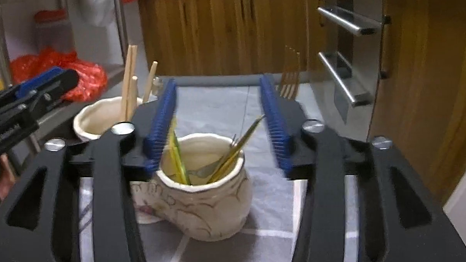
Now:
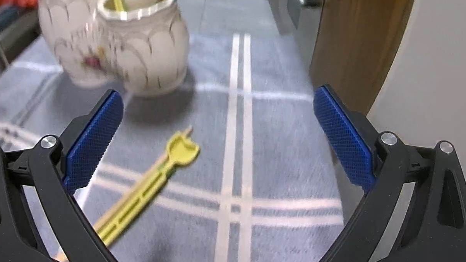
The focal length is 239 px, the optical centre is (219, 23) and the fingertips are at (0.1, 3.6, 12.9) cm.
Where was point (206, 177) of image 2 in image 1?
out of view
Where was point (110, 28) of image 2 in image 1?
[171, 194]
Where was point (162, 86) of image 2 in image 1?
[223, 235]
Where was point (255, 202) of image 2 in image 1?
out of view
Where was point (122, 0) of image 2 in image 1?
[181, 159]
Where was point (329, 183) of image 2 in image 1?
out of view
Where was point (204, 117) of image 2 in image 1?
out of view
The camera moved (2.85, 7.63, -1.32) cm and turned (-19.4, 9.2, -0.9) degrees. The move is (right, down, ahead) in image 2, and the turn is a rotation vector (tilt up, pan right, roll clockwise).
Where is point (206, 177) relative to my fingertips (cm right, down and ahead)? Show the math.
Match in image 1: out of view, so can't triangulate
Depth: about 15.8 cm
Right of the camera: about -1.0 cm
Down from the camera: about 11.9 cm
Offset = (right, down, depth) - fingertips = (-1.0, 11.9, 15.8) - (0.1, 3.6, 12.9) = (-1.1, 8.3, 2.9) cm
Between the fingers? no
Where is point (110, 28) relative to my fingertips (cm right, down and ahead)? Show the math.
Match in image 1: (171, 194)
Lens distortion: too large to triangulate
Depth: about 20.0 cm
Right of the camera: about -9.9 cm
Down from the camera: about 0.4 cm
Offset = (right, down, depth) - fingertips = (-9.9, 0.4, 20.0) - (0.1, 3.6, 12.9) = (-10.0, -3.2, 7.1) cm
Between the fingers? no
